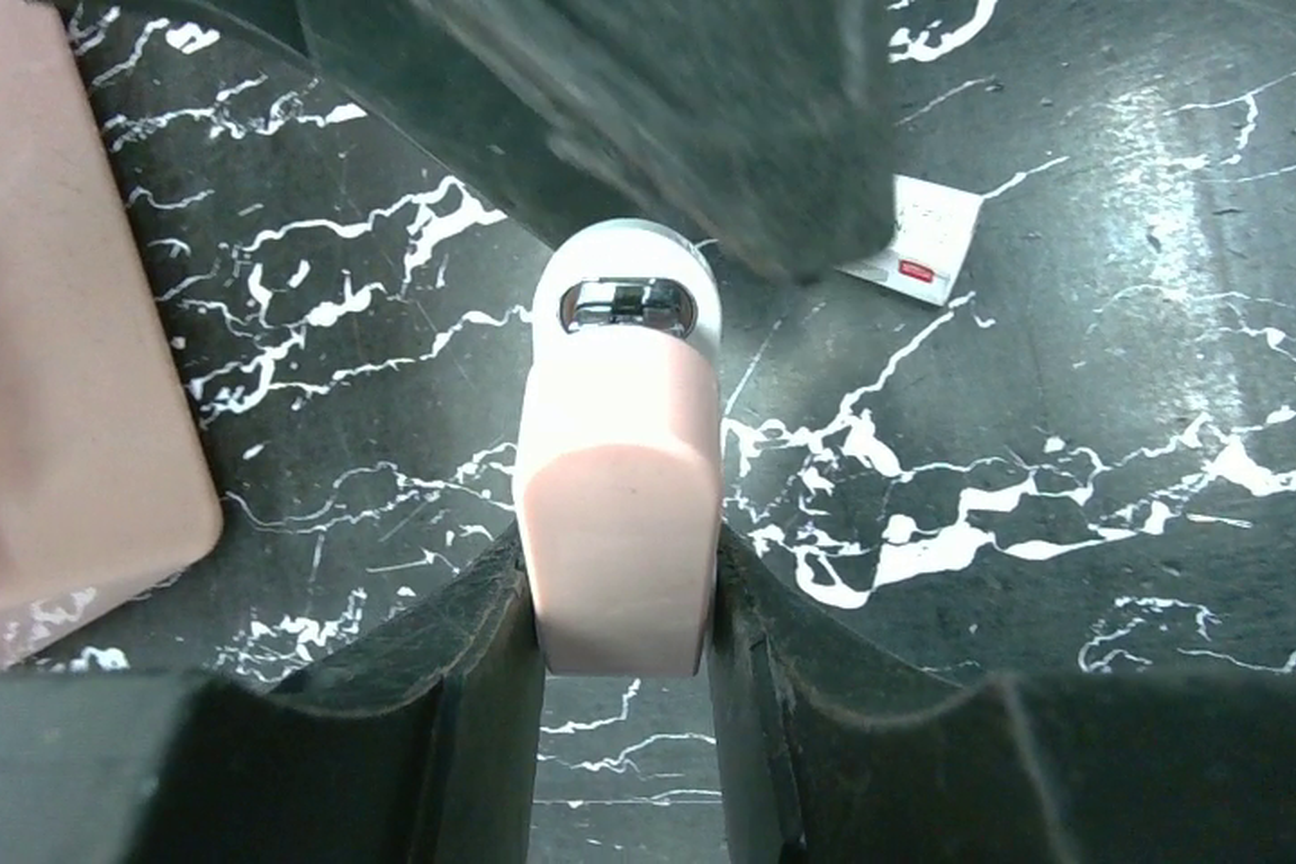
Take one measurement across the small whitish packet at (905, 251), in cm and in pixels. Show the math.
Real size ≈ 2.7 cm
Edge pixels: (892, 288), (931, 183)
Size in the image = √((931 − 892)² + (288 − 183)²) = 112 px
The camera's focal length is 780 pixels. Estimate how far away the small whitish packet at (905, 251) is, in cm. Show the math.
Distance = focal length × real size / size in the image = 780 × 2.7 / 112 = 18.8 cm
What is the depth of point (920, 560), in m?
0.20
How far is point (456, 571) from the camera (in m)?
0.26
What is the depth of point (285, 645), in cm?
28.8
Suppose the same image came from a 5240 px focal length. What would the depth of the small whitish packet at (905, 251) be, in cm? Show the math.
Distance = focal length × real size / size in the image = 5240 × 2.7 / 112 = 126.3 cm
